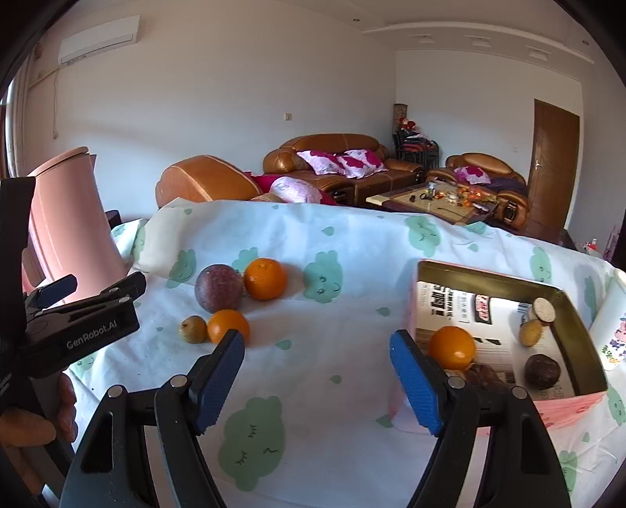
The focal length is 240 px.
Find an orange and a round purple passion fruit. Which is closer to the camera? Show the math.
Orange: at (266, 278), depth ≈ 23.6 cm
Round purple passion fruit: at (219, 288), depth ≈ 20.9 cm
Comparison: 20.9 < 23.6
Closer to the camera: round purple passion fruit
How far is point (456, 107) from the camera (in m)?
2.880
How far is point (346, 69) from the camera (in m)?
2.621
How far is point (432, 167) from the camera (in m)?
3.500
